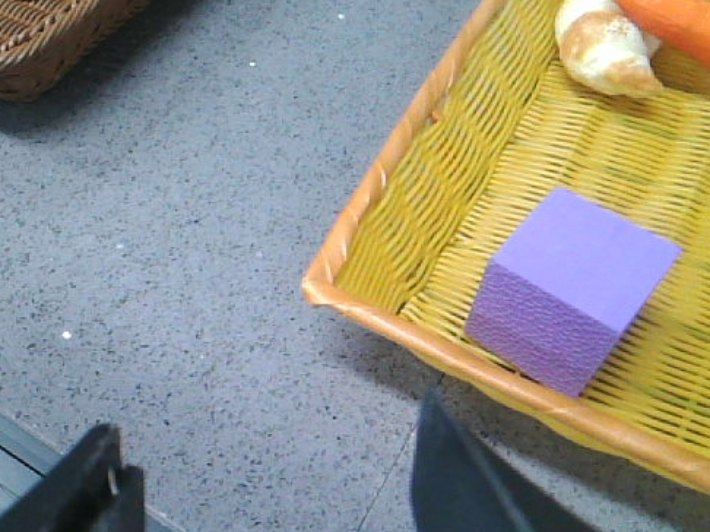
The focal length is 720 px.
To be in line with the purple block at x=566, y=284, the fingertips should slide 12 centimeters right.
The Euclidean distance from the gripper fingertips to the yellow basket at x=498, y=130 is 36 centimeters.
To face the carrot at x=693, y=24 head-on, the hand should translate 24 centimeters right and 6 centimeters up.
Along the tool axis, the purple block at x=566, y=284 sits beyond the tool tip by 18 centimeters.
For the fingertips to be even with the carrot at x=693, y=24, the arm must advance 34 centimeters.
